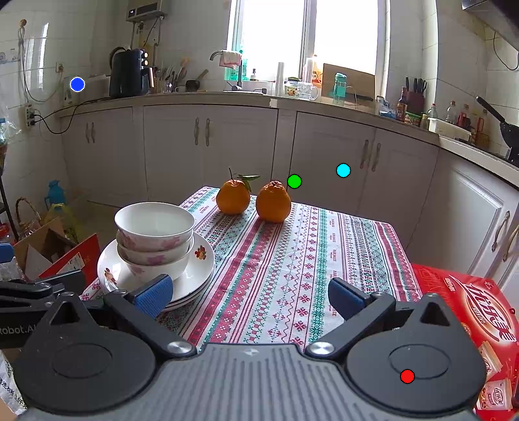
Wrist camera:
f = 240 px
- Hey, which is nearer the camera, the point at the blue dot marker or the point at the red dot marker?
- Closer: the point at the red dot marker
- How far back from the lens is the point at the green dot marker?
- Its depth is about 120 cm.
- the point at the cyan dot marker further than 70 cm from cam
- yes
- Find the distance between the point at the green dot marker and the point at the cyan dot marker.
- My estimate is 25 cm.
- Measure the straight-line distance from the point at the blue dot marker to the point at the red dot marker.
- Estimated: 204 cm.
